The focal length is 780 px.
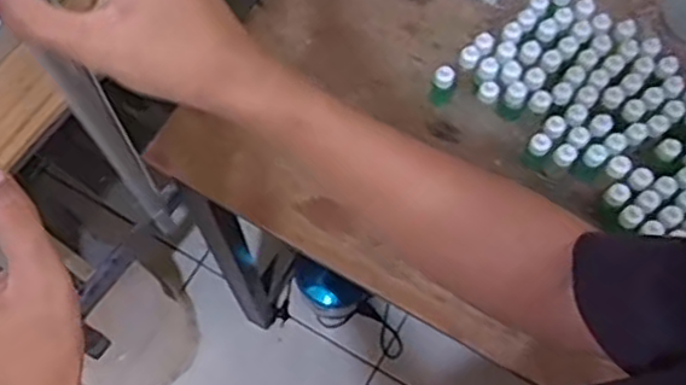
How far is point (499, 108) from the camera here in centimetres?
77.8

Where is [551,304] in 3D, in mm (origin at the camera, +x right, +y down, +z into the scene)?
(111, 60, 419)

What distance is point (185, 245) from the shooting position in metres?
1.483

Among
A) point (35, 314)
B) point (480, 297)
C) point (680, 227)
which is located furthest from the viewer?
point (680, 227)

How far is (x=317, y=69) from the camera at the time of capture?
2.645 feet

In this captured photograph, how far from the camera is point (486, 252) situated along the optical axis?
415 millimetres

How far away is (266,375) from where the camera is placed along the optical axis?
142.5cm

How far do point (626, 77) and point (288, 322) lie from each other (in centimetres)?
84.2

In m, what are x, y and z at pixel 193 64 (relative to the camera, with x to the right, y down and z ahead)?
(-0.066, -0.057, 0.344)

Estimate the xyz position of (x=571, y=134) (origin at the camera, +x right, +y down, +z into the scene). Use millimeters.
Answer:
(218, -55, 747)

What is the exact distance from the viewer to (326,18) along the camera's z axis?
0.833m

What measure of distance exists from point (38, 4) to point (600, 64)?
0.588 metres

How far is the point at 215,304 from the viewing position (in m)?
1.432

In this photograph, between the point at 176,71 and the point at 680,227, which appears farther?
the point at 680,227

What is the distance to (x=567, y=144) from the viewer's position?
74.3 centimetres

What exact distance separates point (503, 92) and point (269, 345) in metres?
0.817

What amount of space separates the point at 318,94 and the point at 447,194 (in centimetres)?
8.9

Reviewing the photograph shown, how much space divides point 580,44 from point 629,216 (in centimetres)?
18.3

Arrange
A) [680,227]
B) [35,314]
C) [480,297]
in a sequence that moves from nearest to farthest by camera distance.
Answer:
[35,314] → [480,297] → [680,227]

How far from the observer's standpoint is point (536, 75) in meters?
0.772

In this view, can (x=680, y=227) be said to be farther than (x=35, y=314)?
Yes

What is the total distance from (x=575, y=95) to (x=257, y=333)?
84.4cm
